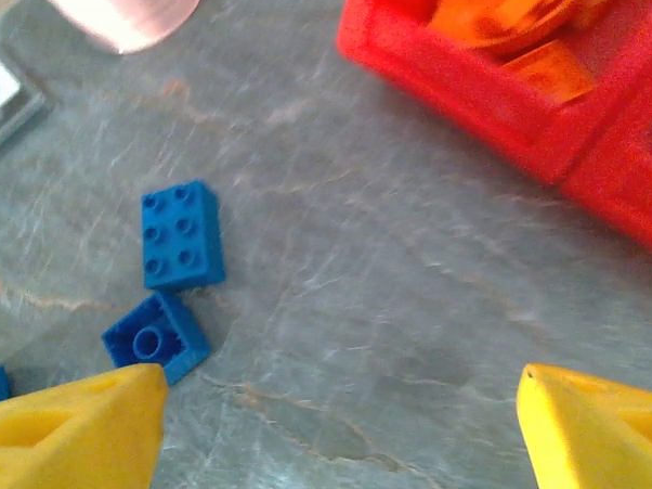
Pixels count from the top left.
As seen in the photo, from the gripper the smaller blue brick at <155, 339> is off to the left.
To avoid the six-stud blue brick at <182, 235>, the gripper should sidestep right.
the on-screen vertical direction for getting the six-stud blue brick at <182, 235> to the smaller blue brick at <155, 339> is down
